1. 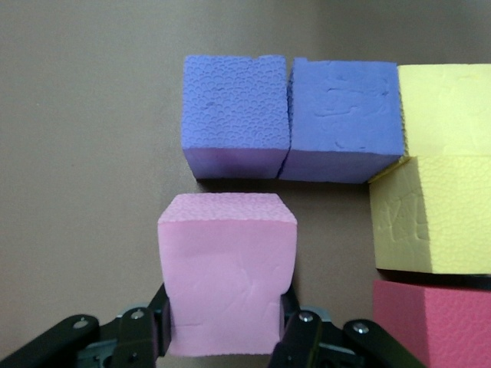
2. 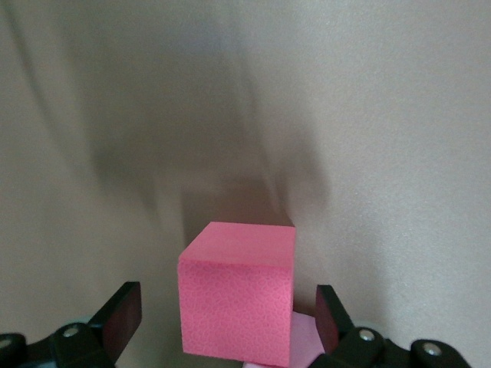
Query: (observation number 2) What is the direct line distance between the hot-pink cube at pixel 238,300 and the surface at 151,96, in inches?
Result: 5.6 inches
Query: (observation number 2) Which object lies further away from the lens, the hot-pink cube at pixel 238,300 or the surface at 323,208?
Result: The surface at 323,208
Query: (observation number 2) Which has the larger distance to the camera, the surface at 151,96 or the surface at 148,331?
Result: The surface at 148,331
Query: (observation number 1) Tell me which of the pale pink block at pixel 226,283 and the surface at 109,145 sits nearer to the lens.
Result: The pale pink block at pixel 226,283
